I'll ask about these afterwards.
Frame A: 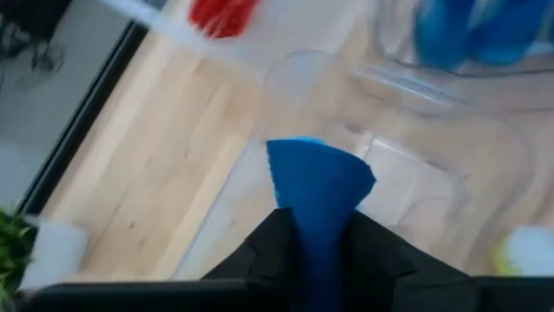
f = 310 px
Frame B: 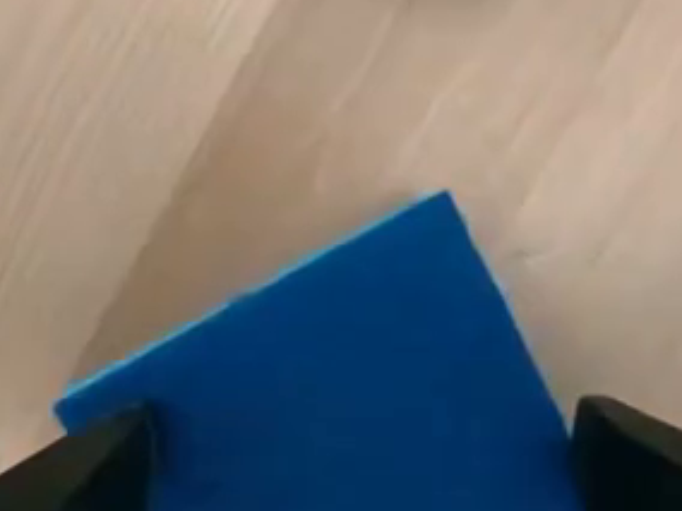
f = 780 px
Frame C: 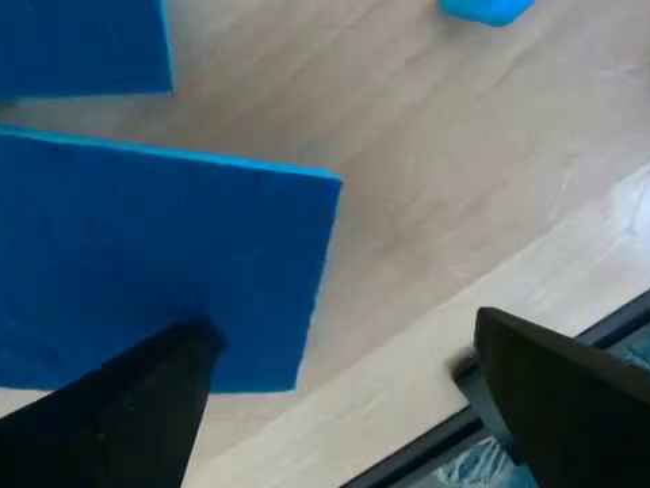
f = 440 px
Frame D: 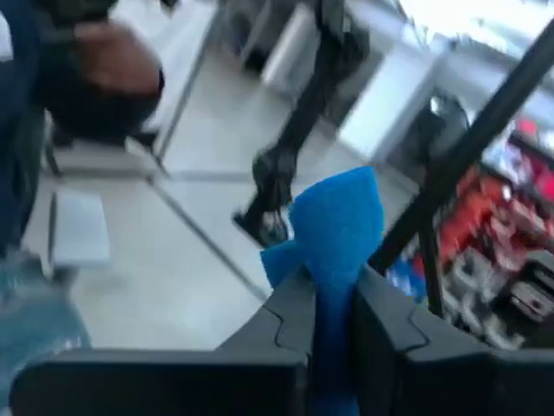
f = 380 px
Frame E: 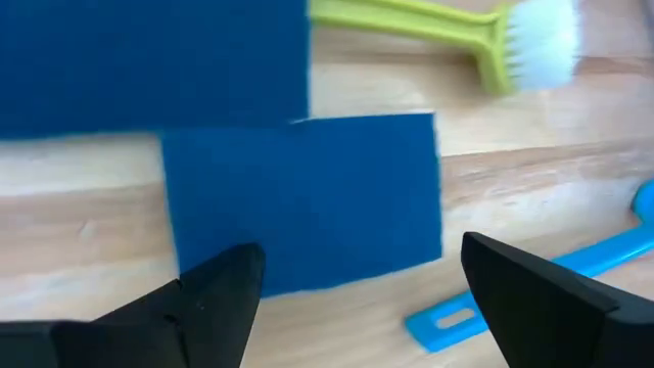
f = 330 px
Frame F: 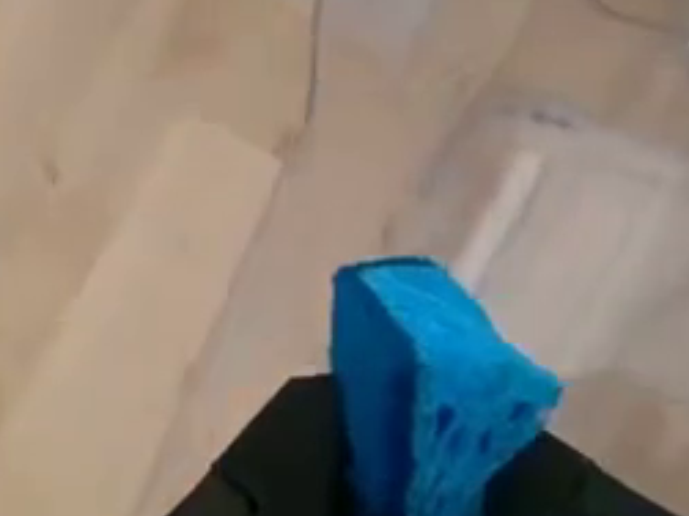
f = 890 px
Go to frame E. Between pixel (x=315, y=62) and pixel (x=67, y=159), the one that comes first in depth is pixel (x=67, y=159).
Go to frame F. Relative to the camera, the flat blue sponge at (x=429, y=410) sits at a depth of 73 mm.
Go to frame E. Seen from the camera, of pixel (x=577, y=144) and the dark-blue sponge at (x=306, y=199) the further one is pixel (x=577, y=144).
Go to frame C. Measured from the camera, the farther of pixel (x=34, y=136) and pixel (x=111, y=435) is pixel (x=34, y=136).
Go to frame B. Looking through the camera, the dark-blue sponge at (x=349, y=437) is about 101 mm away.
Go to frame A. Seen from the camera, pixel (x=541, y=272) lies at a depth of 230 mm.
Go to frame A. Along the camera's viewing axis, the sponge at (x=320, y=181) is 94 mm out.
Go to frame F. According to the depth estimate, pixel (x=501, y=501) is 72 mm from the camera.
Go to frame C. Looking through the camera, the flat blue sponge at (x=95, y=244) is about 97 mm away.
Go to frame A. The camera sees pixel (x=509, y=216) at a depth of 247 mm.
